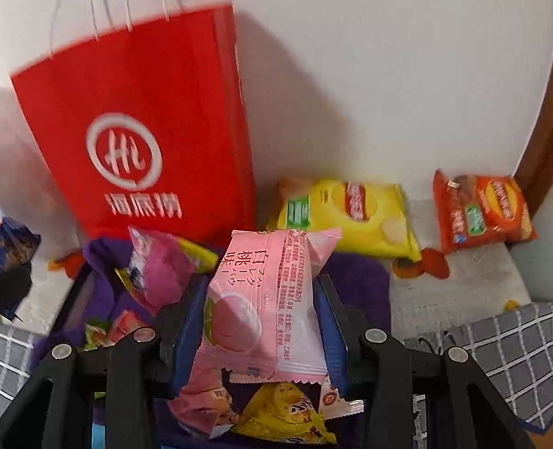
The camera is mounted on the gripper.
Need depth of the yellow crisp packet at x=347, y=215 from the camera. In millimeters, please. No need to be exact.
Approximately 328 millimeters
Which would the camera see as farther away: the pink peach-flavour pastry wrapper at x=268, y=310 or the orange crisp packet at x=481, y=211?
The orange crisp packet
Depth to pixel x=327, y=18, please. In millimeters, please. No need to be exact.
Approximately 237 millimeters
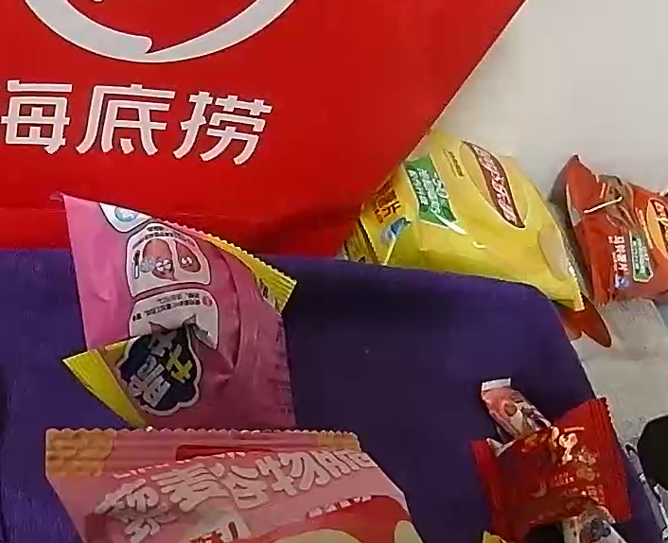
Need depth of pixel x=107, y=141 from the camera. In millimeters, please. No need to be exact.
Approximately 176 millimeters
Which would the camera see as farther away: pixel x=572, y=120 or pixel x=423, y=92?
Pixel x=572, y=120
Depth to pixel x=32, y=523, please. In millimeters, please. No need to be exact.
Approximately 155 millimeters
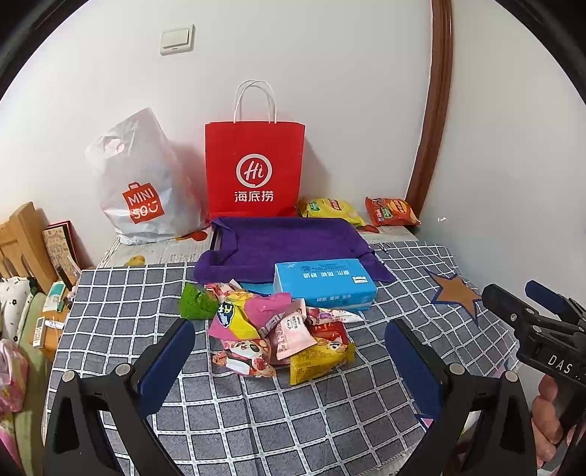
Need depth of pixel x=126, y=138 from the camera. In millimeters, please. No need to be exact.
Approximately 325 millimeters
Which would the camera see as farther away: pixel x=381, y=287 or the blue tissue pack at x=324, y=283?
Pixel x=381, y=287
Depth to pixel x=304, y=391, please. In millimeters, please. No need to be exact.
Approximately 231 millimeters
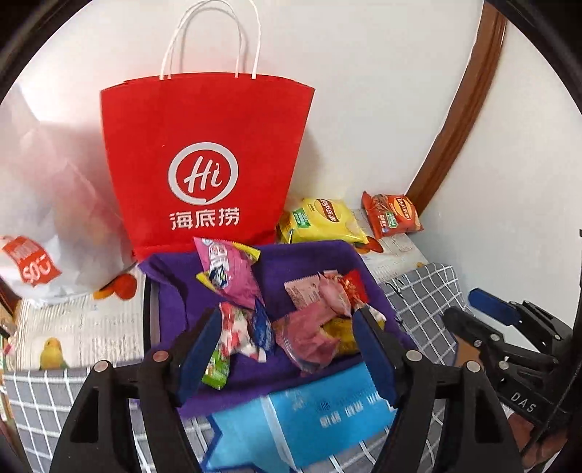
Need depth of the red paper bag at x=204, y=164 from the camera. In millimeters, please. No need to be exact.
Approximately 225 millimeters
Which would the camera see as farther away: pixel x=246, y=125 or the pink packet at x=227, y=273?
The pink packet at x=227, y=273
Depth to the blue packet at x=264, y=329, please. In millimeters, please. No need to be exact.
Approximately 237 millimeters
